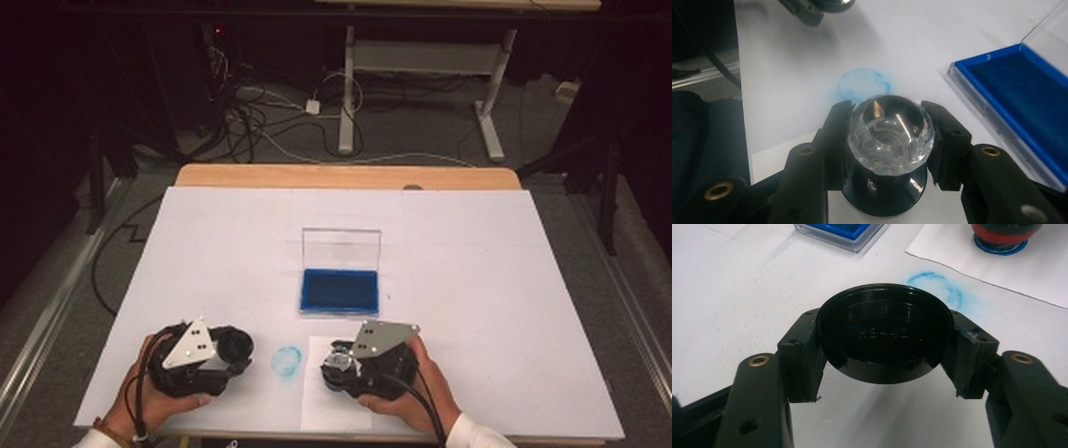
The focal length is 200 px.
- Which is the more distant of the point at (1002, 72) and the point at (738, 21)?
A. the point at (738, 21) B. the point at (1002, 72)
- A. the point at (738, 21)
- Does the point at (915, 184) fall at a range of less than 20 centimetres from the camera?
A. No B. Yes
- B. Yes
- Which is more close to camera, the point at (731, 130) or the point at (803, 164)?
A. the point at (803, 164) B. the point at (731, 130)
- A. the point at (803, 164)
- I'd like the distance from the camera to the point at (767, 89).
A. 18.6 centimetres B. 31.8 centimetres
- A. 18.6 centimetres
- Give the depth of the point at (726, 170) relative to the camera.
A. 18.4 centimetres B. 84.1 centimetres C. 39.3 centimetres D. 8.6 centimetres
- A. 18.4 centimetres
